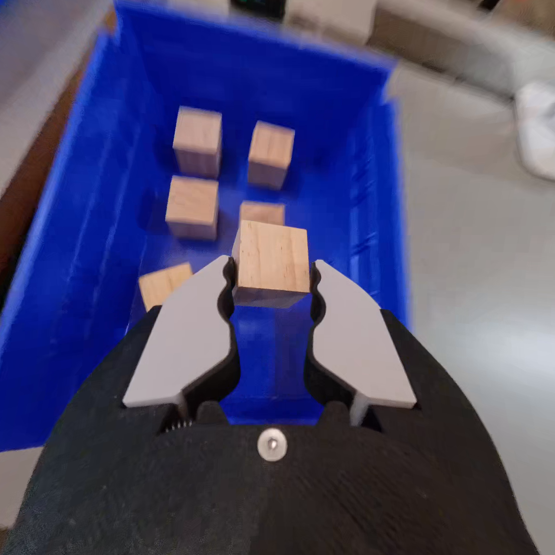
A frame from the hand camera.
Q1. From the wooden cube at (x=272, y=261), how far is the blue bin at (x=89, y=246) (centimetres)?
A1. Estimated: 12.7 centimeters.

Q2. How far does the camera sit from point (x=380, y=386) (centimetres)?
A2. Estimated at 6.5 centimeters.

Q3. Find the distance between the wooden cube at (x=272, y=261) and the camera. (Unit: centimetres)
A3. Approximately 12.6 centimeters.

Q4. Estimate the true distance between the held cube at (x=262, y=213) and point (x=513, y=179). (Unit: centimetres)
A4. My estimate is 37.6 centimeters.

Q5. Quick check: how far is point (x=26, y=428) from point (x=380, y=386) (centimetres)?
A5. That's roughly 17.5 centimeters.

